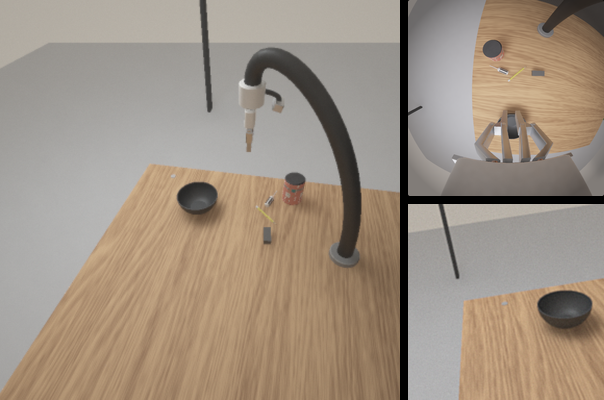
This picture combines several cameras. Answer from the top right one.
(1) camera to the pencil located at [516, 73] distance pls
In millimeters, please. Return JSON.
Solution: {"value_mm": 394}
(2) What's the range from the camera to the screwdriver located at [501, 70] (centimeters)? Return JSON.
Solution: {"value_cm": 38.1}
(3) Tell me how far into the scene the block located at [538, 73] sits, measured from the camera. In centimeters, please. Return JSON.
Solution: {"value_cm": 37.5}
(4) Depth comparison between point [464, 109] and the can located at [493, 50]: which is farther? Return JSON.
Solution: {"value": "point [464, 109]"}
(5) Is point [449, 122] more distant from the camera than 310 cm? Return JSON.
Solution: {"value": false}
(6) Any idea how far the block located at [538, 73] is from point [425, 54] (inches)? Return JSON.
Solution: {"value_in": 83.5}
